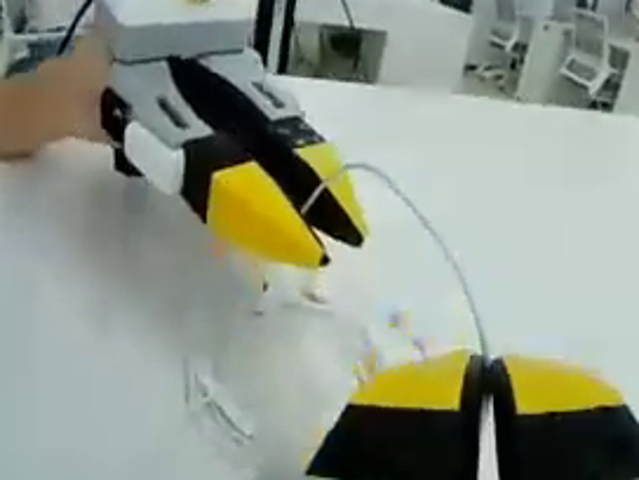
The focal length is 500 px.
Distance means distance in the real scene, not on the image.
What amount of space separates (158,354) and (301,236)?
3.51 inches

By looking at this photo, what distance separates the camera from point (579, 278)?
0.938 ft

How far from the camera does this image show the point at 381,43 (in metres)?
2.190

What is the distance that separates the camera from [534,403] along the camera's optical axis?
8.8cm

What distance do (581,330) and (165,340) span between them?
0.211 metres

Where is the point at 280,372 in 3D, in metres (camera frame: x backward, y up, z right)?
(-0.210, -0.057, -0.019)

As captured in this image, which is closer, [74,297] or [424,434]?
[424,434]

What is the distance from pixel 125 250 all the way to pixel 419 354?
16.6cm

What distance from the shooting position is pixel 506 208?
14.53 inches

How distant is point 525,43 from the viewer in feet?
12.783

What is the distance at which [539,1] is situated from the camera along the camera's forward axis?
13.381ft

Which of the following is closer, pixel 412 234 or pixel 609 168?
pixel 412 234

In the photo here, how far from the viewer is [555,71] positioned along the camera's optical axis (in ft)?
10.729

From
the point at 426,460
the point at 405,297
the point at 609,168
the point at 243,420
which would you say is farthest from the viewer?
the point at 609,168

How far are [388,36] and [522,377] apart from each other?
228.2 cm

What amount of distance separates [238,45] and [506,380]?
0.677 feet

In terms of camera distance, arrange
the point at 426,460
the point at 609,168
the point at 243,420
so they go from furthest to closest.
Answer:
the point at 609,168
the point at 243,420
the point at 426,460

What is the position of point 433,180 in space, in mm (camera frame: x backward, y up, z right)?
(-400, 49, 94)

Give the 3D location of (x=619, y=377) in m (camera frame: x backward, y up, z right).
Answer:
(-0.208, -0.075, 0.140)

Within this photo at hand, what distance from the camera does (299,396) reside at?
199 millimetres

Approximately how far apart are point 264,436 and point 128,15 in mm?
181

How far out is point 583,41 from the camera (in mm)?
2994

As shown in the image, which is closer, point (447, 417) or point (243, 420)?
point (447, 417)
